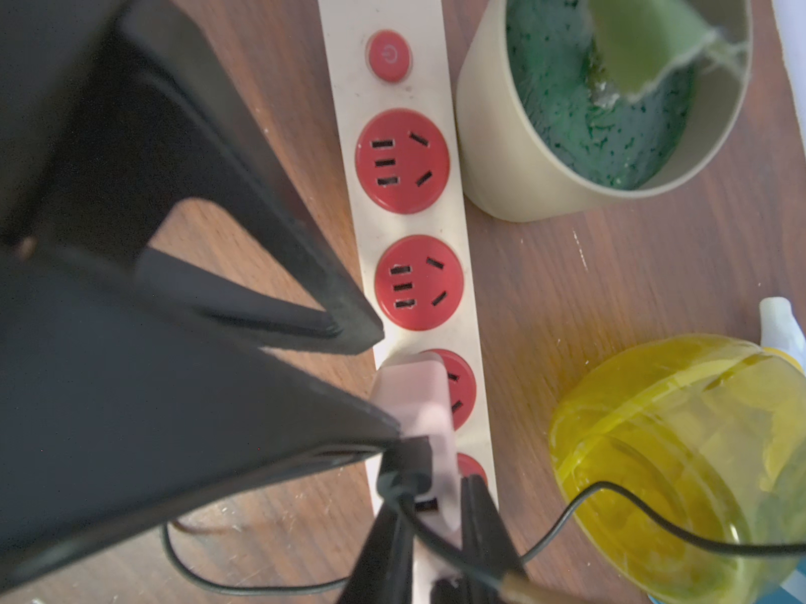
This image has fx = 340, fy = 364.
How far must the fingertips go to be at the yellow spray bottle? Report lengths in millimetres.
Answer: about 90 millimetres
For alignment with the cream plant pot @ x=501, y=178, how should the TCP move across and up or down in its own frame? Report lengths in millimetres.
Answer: right by 30 millimetres, up by 70 millimetres
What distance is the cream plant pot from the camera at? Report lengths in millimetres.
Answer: about 131 millimetres
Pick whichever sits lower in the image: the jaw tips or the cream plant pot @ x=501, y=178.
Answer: the jaw tips
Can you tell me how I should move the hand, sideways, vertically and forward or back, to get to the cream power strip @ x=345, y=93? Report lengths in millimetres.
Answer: left by 30 millimetres, up by 97 millimetres, forward by 85 millimetres
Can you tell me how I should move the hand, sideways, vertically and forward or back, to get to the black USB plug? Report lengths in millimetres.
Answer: left by 3 millimetres, up by 19 millimetres, back by 5 millimetres
